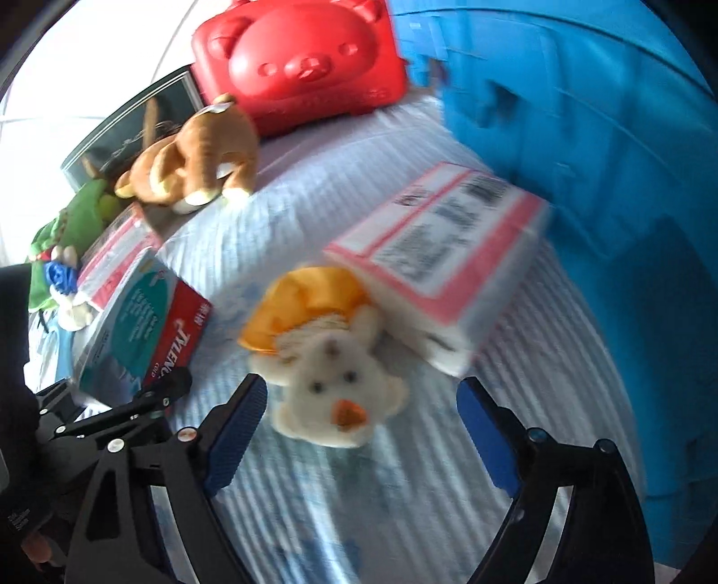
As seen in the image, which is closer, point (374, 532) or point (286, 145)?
point (374, 532)

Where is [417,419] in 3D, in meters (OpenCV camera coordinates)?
(0.030, 0.059, 0.131)

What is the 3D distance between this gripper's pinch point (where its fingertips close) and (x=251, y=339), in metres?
0.064

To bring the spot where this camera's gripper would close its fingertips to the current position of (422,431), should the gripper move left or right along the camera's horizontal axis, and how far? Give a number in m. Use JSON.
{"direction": "right", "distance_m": 0.031}

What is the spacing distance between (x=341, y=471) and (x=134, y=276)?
16.1 centimetres

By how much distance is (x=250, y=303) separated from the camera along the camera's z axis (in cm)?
18.9

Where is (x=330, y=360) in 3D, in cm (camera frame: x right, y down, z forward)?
(-1.2, 2.4, 11.7)

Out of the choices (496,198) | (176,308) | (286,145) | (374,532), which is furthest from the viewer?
(286,145)

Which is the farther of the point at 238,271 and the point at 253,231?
the point at 253,231

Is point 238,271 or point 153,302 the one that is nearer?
point 153,302

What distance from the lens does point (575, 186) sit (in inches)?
3.31

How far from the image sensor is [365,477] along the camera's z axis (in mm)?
119

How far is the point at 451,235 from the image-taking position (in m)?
0.122

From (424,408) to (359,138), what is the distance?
1.019ft

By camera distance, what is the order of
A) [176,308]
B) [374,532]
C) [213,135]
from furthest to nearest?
[213,135], [176,308], [374,532]

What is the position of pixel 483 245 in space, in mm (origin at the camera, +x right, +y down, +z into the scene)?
(58, -27, 117)

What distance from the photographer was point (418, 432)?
0.418 ft

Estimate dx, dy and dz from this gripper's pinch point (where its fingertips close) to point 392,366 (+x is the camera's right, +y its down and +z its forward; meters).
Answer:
(0.017, -0.002, 0.019)

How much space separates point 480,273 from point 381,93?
0.355 meters

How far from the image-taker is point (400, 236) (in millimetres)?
127

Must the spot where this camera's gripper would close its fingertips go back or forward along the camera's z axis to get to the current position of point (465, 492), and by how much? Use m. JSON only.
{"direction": "back", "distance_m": 0.024}

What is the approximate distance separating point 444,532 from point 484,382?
3.28 inches

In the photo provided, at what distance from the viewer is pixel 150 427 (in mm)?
91

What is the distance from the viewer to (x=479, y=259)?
0.373ft

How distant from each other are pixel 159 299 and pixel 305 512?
0.153 meters

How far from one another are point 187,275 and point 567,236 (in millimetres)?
305

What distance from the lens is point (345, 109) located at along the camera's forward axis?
328 mm
